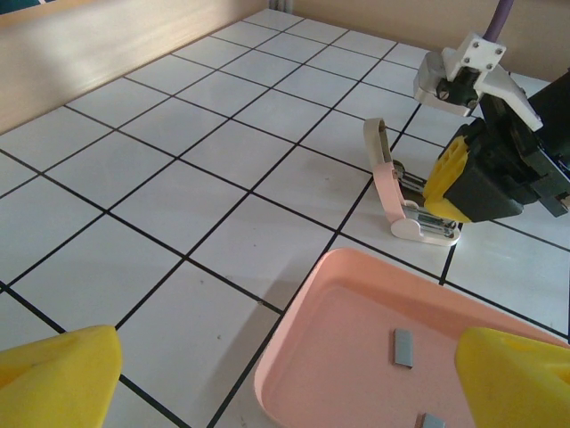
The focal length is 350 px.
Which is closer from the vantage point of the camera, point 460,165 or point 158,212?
point 460,165

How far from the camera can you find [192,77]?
0.53 metres

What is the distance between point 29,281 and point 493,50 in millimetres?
369

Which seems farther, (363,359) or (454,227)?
(454,227)

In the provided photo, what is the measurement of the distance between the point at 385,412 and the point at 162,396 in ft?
0.48

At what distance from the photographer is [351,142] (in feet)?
1.43

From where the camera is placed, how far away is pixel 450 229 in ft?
1.06

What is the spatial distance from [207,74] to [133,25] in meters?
0.12

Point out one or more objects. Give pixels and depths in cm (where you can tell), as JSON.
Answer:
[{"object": "salmon-pink tray", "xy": [298, 312]}, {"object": "stapler", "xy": [396, 191], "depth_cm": 30.1}]

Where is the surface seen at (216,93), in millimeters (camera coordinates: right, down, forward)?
(-95, -175, 503)

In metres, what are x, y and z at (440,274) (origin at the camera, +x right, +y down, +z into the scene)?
(0.138, 0.051, 0.308)

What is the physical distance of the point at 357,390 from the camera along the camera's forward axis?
9.36 inches

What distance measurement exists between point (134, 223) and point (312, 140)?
22.7cm

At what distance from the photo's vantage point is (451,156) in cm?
28.6

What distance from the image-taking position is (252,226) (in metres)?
0.34

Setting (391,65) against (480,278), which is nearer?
(480,278)

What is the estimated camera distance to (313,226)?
0.34 meters

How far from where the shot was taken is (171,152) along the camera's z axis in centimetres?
40.6
